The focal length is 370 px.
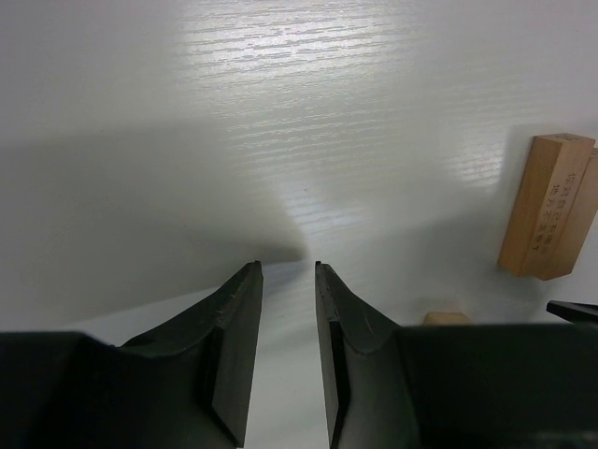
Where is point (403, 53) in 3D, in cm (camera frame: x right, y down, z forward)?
(3.7, -6.3, 13.5)

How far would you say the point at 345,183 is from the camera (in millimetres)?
150

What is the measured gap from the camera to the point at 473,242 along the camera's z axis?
196mm

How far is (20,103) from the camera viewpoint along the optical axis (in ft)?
0.33

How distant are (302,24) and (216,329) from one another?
0.319 feet

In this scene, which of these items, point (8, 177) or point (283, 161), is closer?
point (8, 177)

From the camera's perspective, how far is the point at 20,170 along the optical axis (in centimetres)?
10.6

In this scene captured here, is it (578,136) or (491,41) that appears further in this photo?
(578,136)

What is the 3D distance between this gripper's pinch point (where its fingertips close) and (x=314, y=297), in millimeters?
29

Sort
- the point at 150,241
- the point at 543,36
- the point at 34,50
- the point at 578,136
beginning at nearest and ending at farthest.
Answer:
the point at 34,50 < the point at 150,241 < the point at 543,36 < the point at 578,136

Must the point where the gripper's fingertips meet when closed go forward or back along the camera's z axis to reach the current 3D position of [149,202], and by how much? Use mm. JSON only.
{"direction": "back", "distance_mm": 25}

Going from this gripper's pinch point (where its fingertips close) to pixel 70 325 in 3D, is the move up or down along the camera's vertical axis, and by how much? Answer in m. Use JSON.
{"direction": "down", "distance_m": 0.018}

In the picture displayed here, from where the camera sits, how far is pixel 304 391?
0.20 metres

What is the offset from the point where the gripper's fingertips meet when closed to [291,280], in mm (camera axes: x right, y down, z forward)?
(2, 6, 12)

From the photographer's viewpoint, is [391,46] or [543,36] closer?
[391,46]

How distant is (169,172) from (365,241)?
90mm

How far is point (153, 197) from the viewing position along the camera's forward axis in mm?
124

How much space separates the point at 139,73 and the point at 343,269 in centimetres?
11.3

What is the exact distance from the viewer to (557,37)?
158 millimetres

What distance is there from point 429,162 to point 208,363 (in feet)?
0.43

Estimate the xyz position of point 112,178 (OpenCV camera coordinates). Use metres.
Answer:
(-0.061, -0.015, 0.116)

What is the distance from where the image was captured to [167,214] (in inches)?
5.05

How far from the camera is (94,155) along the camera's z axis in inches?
4.40

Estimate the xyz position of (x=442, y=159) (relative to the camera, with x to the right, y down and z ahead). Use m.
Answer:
(0.063, -0.029, 0.163)

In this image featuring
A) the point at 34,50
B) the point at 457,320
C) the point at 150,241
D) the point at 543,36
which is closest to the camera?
the point at 34,50
